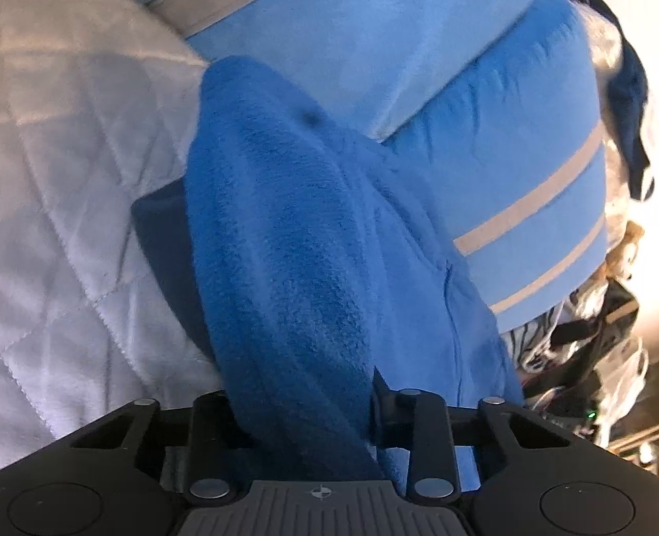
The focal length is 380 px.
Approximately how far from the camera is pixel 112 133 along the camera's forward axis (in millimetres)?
150

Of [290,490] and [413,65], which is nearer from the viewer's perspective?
[290,490]

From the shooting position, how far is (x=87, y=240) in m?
0.13

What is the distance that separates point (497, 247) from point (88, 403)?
447 mm

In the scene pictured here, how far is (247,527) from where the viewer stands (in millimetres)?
48

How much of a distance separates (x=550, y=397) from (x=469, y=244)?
0.43m

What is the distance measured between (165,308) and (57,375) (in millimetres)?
58

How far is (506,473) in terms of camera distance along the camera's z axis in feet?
0.20

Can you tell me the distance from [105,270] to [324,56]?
199 mm

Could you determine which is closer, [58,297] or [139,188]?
[58,297]

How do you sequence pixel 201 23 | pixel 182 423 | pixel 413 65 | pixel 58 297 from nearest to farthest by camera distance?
pixel 182 423 < pixel 58 297 < pixel 201 23 < pixel 413 65

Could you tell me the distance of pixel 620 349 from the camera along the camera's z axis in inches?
35.61

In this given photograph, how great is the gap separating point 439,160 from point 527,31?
169 mm

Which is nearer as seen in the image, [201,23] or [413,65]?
[201,23]

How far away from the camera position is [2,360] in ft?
0.28

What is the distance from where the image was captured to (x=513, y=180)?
0.36 m

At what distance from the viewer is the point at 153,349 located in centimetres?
13.9

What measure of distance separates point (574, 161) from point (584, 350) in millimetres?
474

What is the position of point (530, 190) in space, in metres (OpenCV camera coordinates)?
(0.227, -0.090, 0.379)

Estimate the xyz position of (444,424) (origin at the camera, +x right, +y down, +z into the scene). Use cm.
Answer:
(2.7, 3.6, 8.0)

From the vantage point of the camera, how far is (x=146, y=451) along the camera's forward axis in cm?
7.0

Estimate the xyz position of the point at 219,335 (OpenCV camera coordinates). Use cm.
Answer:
(-2.9, 1.8, 9.7)

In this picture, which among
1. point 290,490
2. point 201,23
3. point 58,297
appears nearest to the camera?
point 290,490
